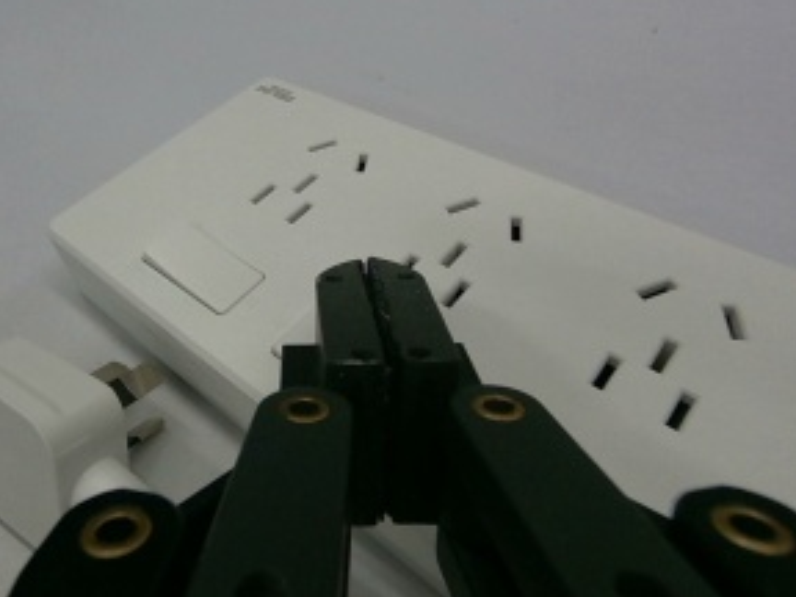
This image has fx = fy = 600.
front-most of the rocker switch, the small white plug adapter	small white plug adapter
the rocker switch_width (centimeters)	1.5
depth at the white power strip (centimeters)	12.4
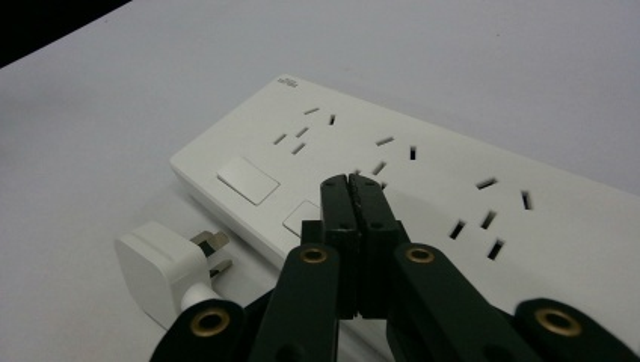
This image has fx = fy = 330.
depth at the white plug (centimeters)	10.8
